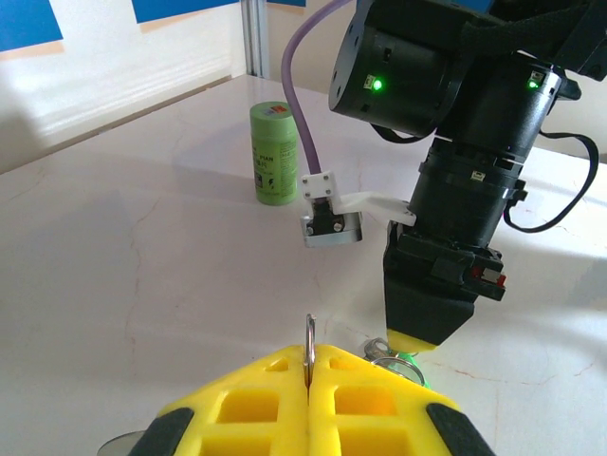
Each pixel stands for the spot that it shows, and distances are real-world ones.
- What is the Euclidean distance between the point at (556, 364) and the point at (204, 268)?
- The distance is about 31 cm.
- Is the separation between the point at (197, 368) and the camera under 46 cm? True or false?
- true
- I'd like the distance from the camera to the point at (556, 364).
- Approximately 29 cm.
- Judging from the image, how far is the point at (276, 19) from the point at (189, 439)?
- That's roughly 87 cm.
